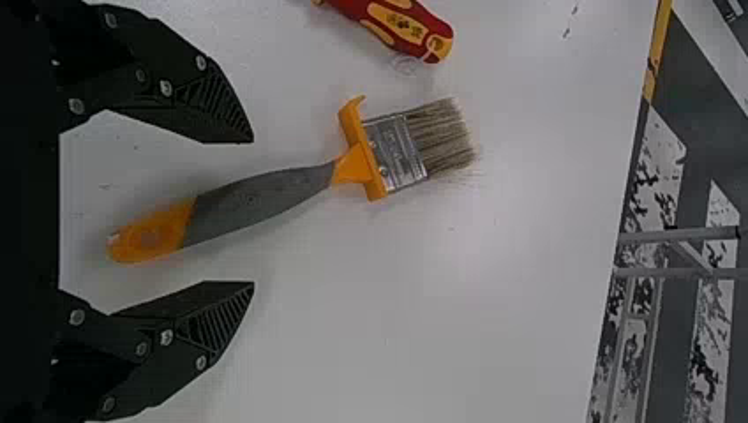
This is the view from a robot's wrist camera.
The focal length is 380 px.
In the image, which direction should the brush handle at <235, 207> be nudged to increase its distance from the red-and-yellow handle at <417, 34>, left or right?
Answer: left
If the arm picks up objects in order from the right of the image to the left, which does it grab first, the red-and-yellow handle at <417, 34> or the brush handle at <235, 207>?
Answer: the red-and-yellow handle
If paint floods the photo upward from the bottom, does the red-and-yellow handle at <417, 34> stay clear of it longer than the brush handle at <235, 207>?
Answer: yes
